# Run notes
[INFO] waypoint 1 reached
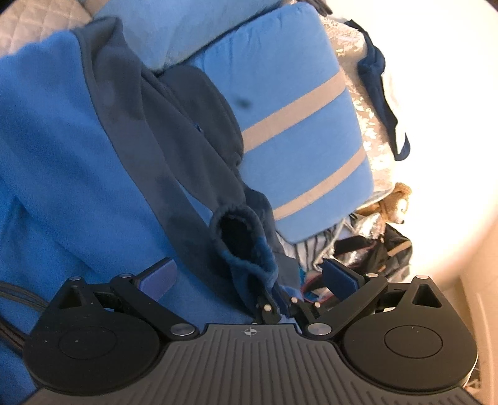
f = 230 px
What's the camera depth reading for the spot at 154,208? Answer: About 227 millimetres
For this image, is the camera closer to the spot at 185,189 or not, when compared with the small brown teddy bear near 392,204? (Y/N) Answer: Y
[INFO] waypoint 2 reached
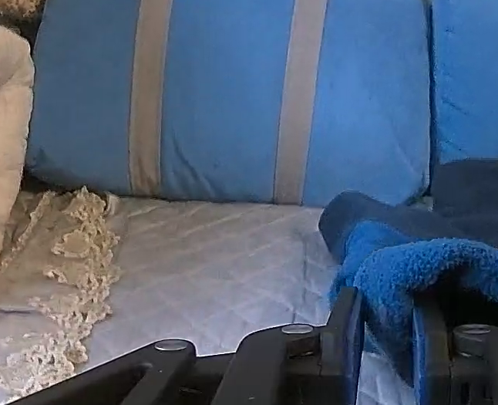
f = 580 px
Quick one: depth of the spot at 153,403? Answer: About 80 millimetres
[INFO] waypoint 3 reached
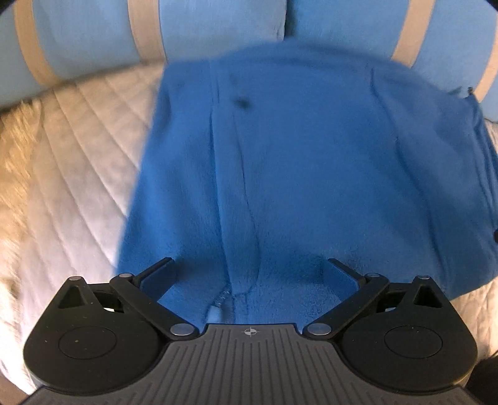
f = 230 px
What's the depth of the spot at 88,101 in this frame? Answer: About 240 millimetres
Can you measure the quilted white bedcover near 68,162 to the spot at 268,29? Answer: About 303 millimetres
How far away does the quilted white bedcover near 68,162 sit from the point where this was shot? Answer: About 209 millimetres
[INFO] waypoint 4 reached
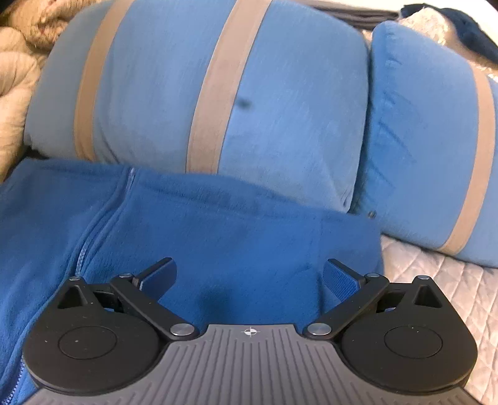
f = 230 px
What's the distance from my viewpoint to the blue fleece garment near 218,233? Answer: About 173 millimetres
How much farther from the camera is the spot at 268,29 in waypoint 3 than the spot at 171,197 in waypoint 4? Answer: 44 millimetres
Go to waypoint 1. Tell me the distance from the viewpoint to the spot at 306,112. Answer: About 404 millimetres
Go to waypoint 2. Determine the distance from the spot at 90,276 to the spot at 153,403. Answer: About 547 millimetres
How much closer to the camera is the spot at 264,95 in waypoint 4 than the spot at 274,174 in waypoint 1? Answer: 259 millimetres
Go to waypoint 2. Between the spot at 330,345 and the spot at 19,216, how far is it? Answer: About 704 millimetres
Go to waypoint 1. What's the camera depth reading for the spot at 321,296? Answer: About 604 millimetres
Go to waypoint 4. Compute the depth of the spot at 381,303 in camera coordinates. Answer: About 76 millimetres
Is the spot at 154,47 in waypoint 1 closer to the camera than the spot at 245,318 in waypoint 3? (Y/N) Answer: N
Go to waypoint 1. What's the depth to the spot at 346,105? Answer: About 431 millimetres
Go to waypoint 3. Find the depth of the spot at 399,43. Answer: About 217 millimetres
